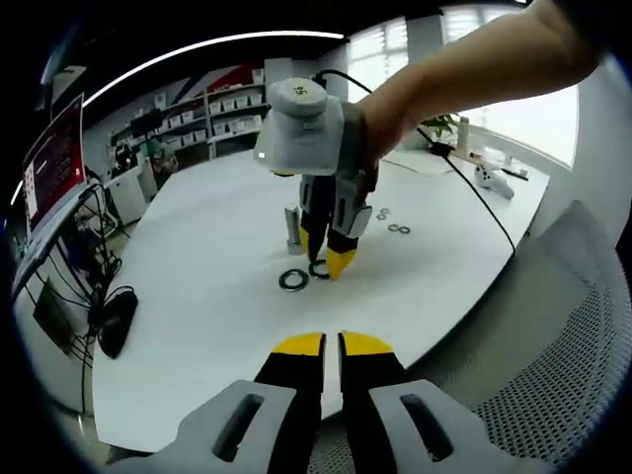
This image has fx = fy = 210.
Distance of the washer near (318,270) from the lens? It's roughly 26.5 centimetres from the lens.
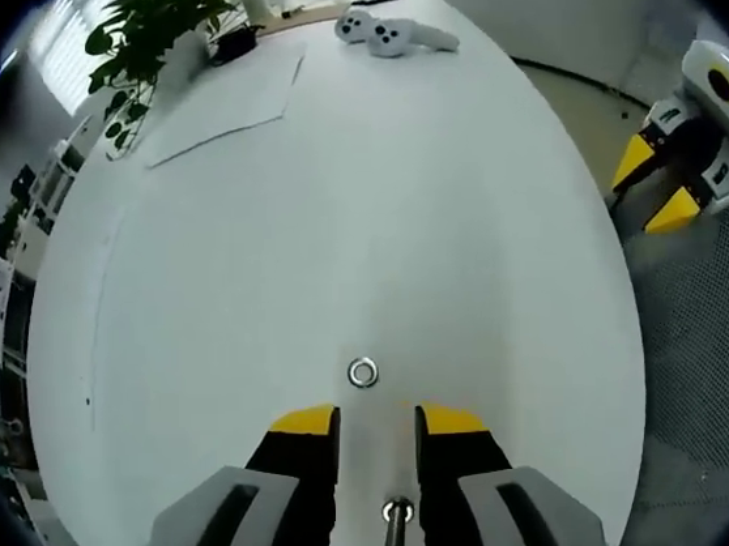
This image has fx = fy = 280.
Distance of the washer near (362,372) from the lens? It's roughly 16.7 centimetres from the lens.
